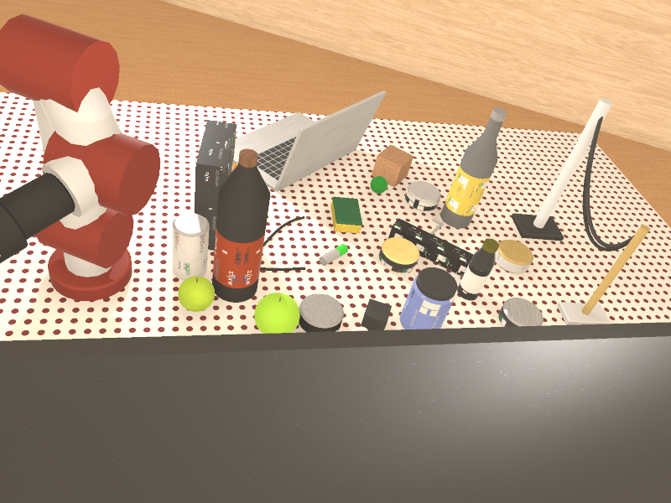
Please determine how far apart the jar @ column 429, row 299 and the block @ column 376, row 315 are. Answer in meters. approx 0.10 meters
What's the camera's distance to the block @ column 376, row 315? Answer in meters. 1.11 meters.
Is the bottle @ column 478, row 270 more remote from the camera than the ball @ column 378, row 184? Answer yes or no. No
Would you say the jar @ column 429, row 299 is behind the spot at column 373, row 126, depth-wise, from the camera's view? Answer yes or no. No
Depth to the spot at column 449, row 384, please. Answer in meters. Maybe 0.64 meters.
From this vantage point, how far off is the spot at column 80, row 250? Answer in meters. It's about 0.99 meters away.
